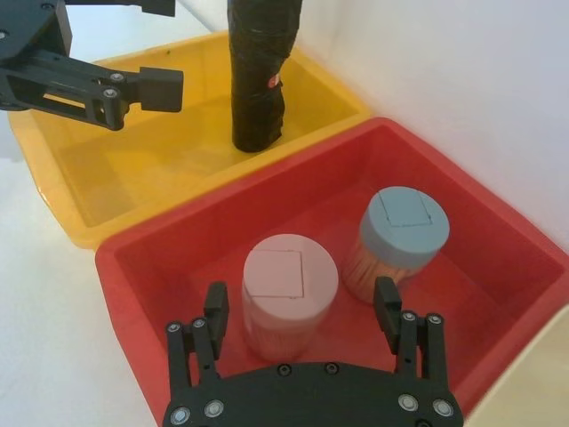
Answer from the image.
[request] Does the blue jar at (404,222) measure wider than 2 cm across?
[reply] yes
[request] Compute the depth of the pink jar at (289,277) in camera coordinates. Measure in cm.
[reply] about 17.4 cm
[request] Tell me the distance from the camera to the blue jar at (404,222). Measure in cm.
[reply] about 19.9 cm
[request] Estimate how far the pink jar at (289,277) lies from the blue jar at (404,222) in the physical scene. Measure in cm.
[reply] about 7.6 cm
